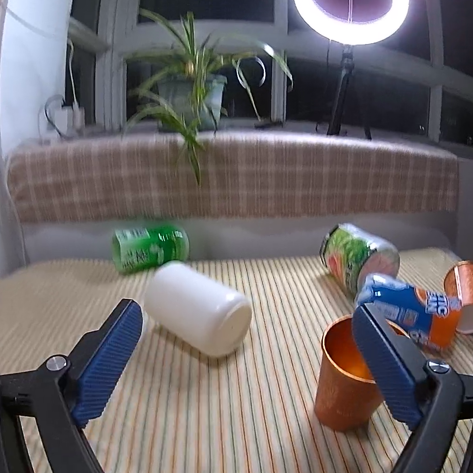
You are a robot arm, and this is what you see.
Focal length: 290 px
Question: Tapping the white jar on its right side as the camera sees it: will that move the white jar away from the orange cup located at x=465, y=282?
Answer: yes

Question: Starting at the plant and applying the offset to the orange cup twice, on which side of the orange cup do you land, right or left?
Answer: right

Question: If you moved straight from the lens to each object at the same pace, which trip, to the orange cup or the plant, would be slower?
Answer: the plant

